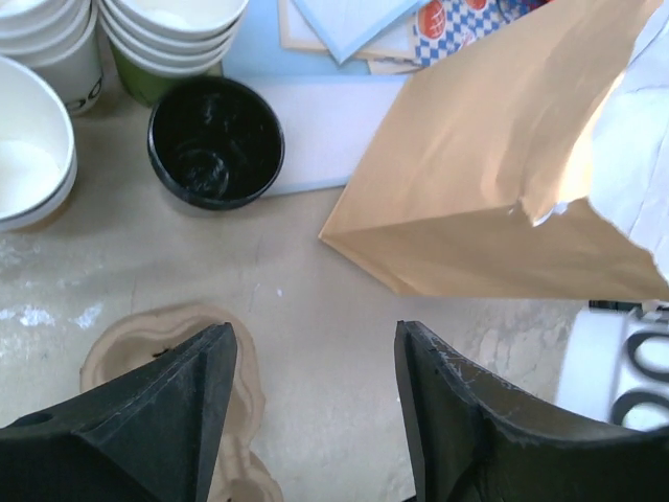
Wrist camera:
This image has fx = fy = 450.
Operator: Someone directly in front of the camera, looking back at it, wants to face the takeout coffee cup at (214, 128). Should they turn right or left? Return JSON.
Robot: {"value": "right"}
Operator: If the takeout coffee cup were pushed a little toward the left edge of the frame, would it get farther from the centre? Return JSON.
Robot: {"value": "yes"}
